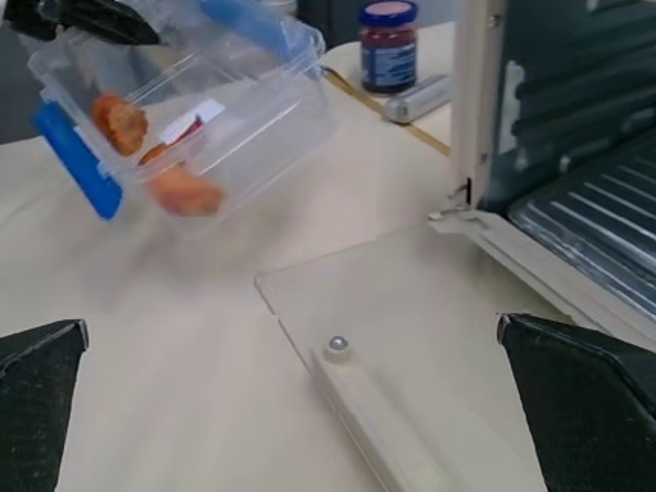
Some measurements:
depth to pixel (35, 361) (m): 0.078
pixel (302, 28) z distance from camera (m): 0.392
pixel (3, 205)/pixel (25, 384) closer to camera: pixel (25, 384)
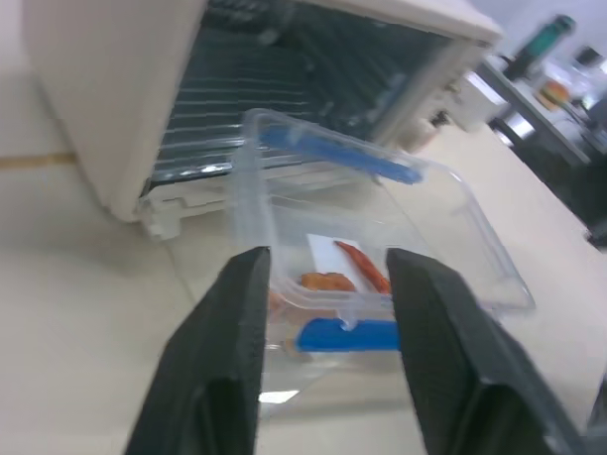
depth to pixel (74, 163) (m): 0.256
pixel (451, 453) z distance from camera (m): 0.064
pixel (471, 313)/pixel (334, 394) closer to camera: pixel (471, 313)
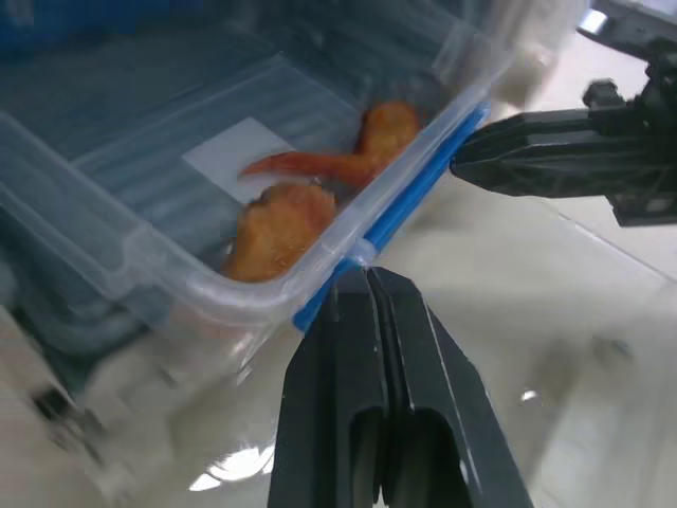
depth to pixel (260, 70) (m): 0.235
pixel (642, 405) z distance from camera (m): 0.195
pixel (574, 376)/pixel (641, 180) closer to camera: pixel (641, 180)
